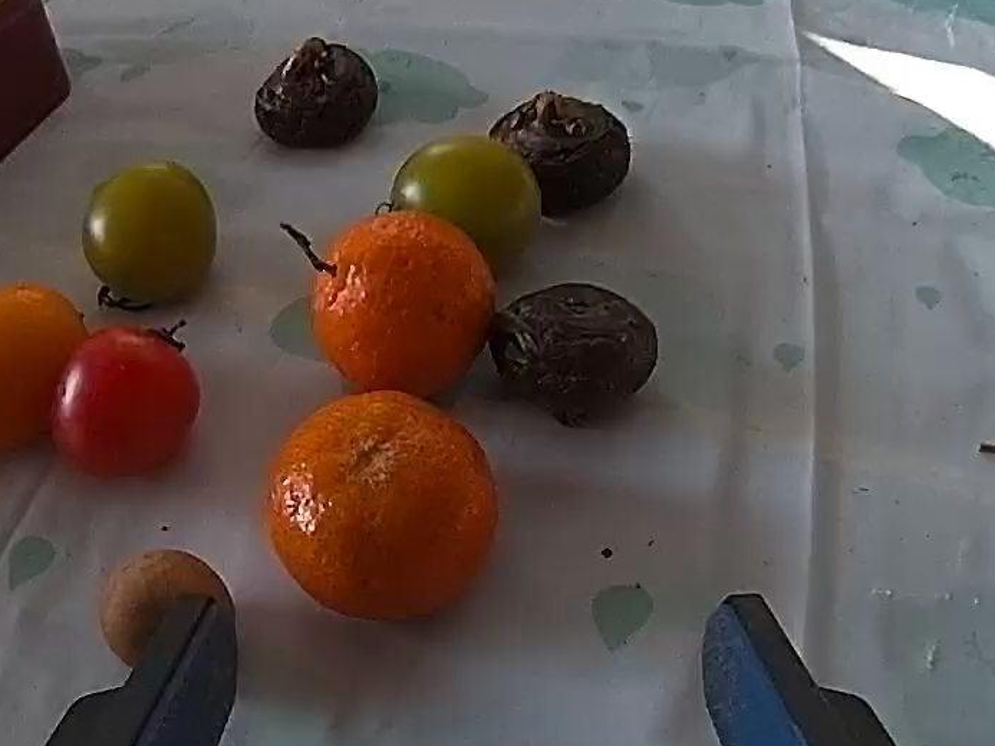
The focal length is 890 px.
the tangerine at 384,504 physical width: 41 millimeters
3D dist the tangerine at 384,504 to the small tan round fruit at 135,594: 48 millimeters
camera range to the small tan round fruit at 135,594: 146 millimeters
